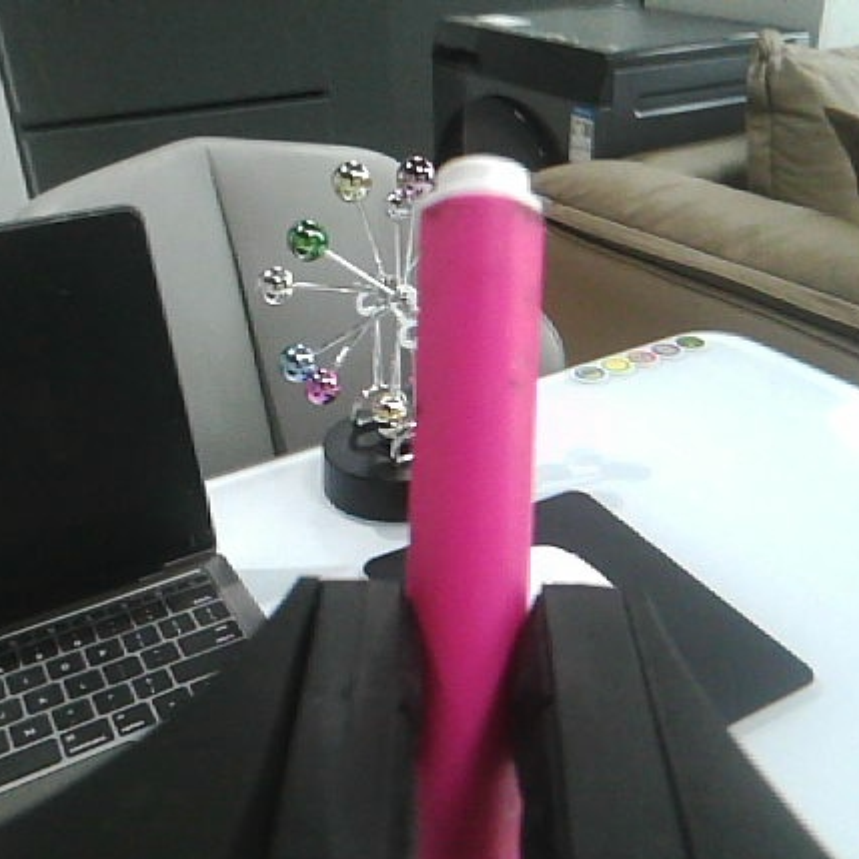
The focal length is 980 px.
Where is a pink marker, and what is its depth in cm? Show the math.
Position in the image: (481, 215)
Edge pixels: (410, 557), (528, 561)
Apparent size = √((528 - 410)² + (561 - 557)²) = 118 px
True size ≈ 1.4 cm
Depth = focal length · true size / apparent size = 980 · 1.4 / 118 = 11.6 cm
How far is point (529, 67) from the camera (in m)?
1.886
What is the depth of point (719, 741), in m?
0.087
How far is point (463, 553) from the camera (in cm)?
11.0
